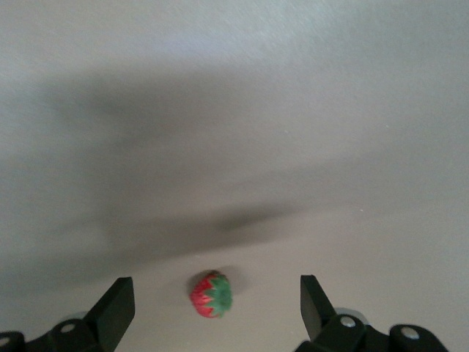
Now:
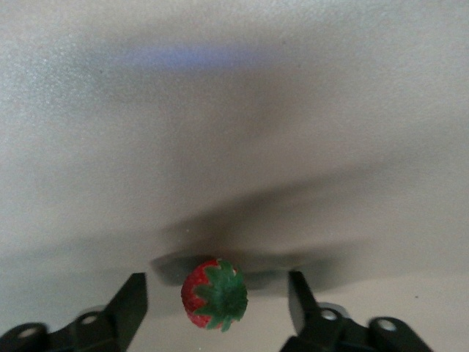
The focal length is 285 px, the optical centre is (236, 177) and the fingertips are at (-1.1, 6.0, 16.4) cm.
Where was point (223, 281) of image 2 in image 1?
[221, 286]
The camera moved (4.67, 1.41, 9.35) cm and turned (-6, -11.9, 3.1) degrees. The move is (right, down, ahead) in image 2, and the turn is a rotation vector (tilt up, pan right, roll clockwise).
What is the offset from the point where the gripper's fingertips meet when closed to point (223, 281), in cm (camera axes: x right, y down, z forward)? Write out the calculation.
In image 1: (221, 286)
Lens distortion: small
Without the rotation = (221, 286) rotated by (6, 11.9, -3.1) degrees = (285, 253)
Disparity in x = 285 - 223 = 62 px
Pixels from centre = 285 - 236 = 49 px
Depth = (focal length · move right - pixels from centre · move ahead) / disparity = (285 · 4.67 - 49 · 9.35) / 62 = (1330.95 - 458.15) / 62 = 872.8 / 62 = 14.1 cm
Right of the camera = (x - centre x) · depth / focal length = (223 - 236) · 14.1 / 285 = -0.6 cm
Down from the camera = (y - centre y) · depth / focal length = (281 - 177) · 14.1 / 285 = 5.1 cm
From the fingertips = (right, down, depth) - fingertips = (-0.6, 5.1, 14.1) - (-1.1, 6.0, 16.4) = (0.5, -0.9, -2.3) cm
Would the fingertips close on that exact spot? maybe
